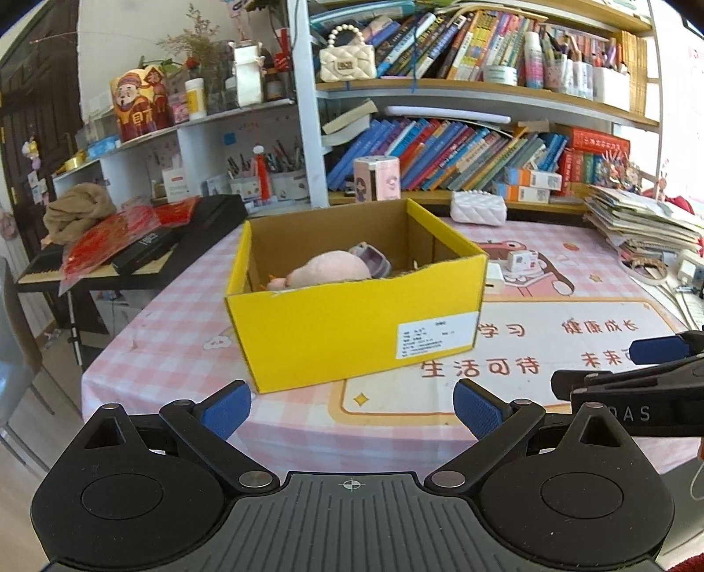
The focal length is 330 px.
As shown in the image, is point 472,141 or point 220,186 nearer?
point 472,141

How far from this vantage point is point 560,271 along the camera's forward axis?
48.4 cm

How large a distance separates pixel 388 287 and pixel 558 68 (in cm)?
70.7

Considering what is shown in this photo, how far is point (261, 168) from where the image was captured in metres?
0.730

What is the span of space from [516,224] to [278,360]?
2.071 ft

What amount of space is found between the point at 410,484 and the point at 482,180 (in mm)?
823

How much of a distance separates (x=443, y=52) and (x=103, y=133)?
1.272 meters

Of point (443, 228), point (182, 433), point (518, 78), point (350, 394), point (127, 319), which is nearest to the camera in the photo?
point (182, 433)

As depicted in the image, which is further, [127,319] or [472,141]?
[127,319]

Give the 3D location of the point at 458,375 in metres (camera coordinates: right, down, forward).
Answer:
(0.107, 0.072, 0.317)

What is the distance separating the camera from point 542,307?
402mm

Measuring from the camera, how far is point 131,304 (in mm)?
1105

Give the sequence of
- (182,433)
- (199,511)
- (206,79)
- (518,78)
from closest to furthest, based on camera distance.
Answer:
(199,511)
(182,433)
(518,78)
(206,79)

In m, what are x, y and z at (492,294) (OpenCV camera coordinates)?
(0.196, -0.014, 0.437)

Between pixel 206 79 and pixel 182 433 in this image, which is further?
pixel 206 79

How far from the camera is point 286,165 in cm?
89.3

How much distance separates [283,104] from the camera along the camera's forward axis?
0.701 metres

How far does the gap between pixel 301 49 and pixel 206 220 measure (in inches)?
18.04

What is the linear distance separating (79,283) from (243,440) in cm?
69.5

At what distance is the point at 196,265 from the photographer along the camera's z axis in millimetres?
600

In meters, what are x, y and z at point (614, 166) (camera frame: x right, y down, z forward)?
(0.677, -0.357, 0.594)

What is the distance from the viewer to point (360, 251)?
392mm

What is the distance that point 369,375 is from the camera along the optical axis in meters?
0.327
